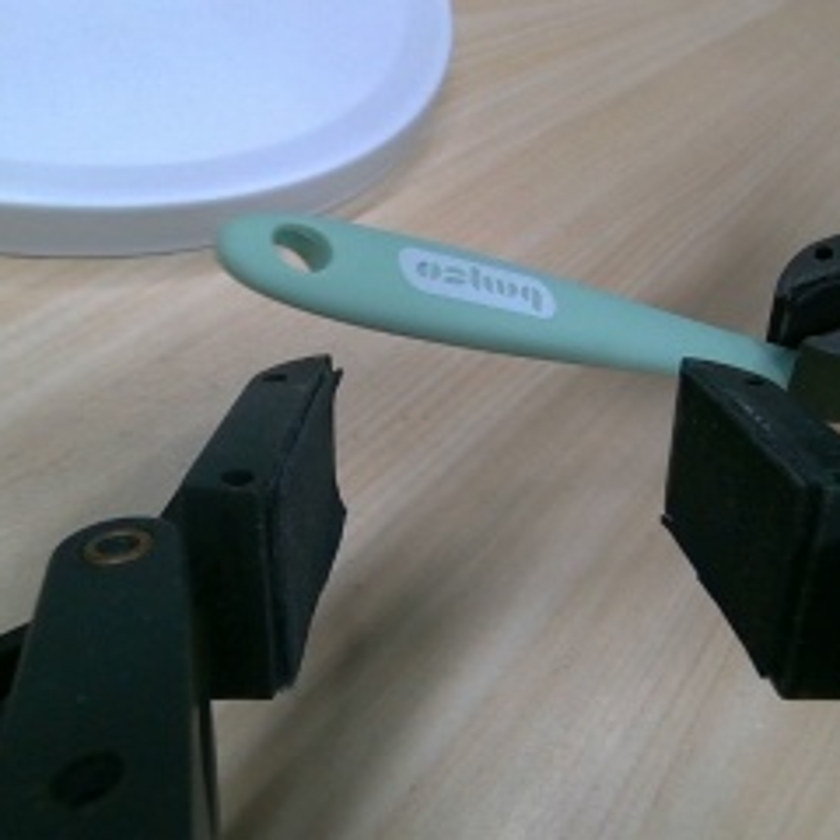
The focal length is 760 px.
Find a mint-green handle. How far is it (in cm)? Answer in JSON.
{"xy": [386, 281], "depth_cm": 9.3}
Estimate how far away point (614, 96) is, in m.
0.245
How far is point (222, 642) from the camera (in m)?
0.077
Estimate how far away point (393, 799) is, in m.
0.112
